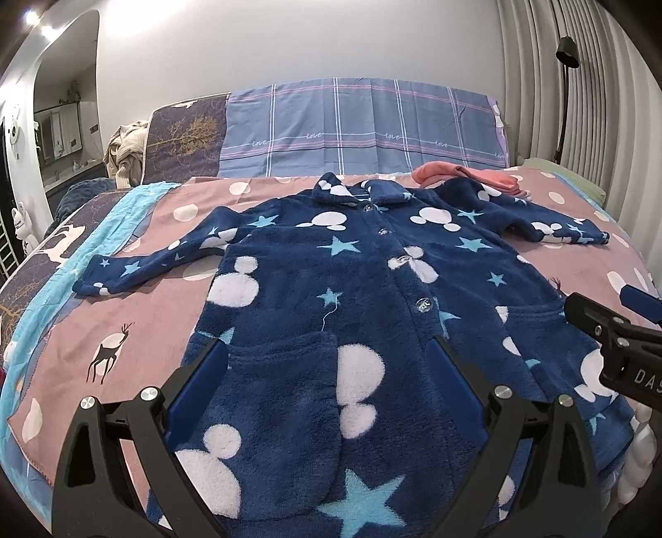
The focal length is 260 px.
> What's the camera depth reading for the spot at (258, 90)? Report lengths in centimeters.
103.8 centimeters.
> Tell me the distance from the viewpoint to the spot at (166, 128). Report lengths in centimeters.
100.8 centimeters.
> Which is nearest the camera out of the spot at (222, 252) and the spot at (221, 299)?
The spot at (221, 299).
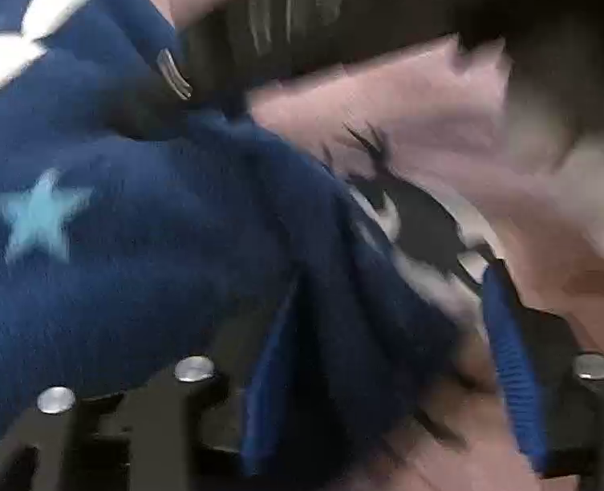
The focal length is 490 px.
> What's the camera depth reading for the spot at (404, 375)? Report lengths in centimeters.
13.2 centimeters.
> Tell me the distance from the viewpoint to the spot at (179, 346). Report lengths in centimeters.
11.6 centimeters.
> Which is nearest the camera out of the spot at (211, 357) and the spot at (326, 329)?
The spot at (211, 357).
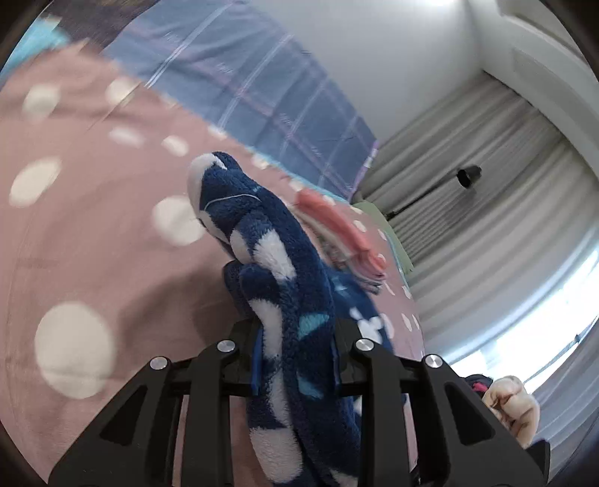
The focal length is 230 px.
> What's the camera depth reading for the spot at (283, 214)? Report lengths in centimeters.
10.5 centimeters.
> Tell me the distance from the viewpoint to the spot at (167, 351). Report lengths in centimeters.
14.8 centimeters.
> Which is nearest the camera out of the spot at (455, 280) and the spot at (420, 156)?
The spot at (455, 280).
